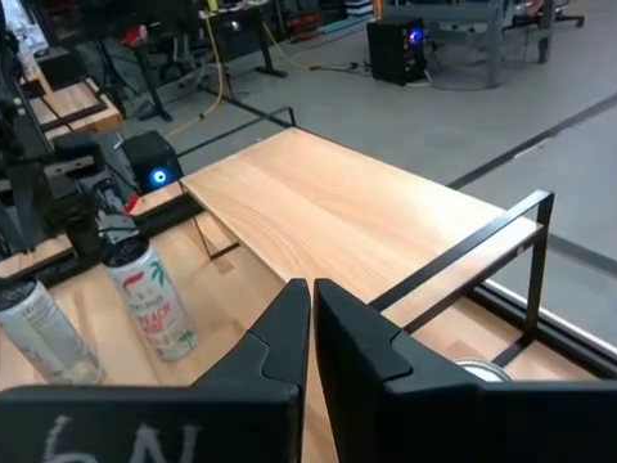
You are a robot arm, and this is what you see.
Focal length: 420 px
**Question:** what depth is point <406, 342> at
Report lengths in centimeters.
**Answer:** 7.3 cm.

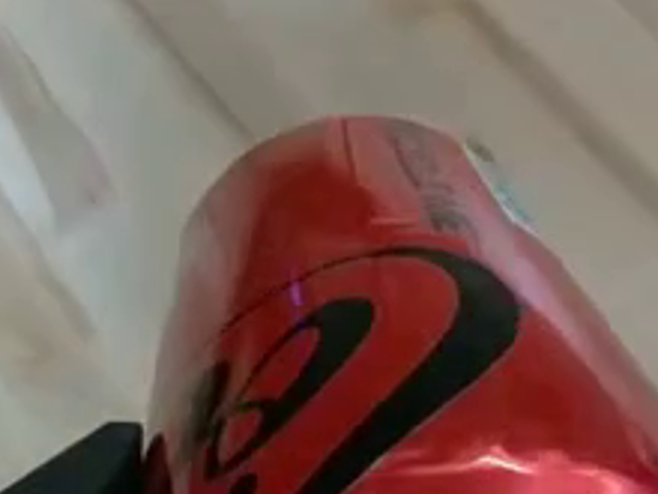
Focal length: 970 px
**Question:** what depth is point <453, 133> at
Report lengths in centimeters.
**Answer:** 41.9 cm.

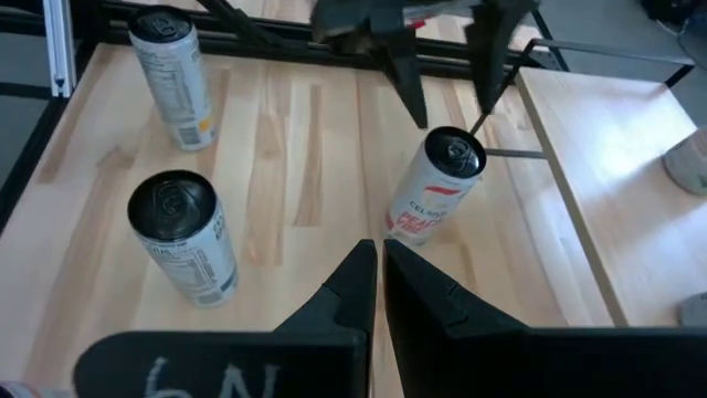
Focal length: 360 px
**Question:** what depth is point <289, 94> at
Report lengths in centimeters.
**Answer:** 51.8 cm.

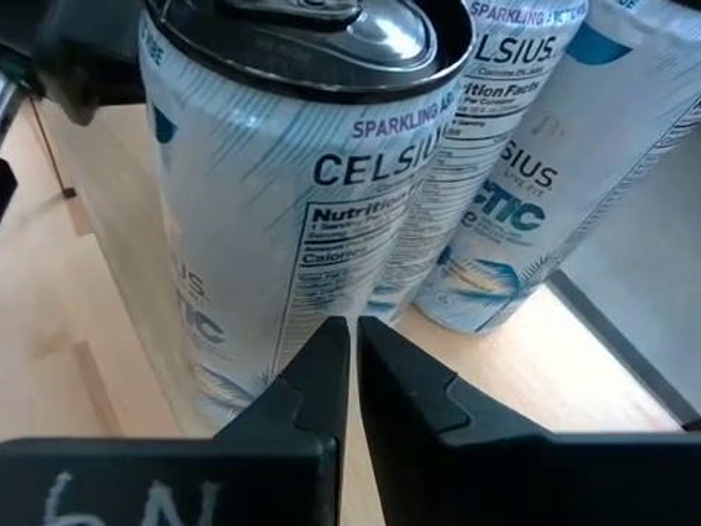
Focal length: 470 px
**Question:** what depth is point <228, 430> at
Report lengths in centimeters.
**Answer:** 6.0 cm.

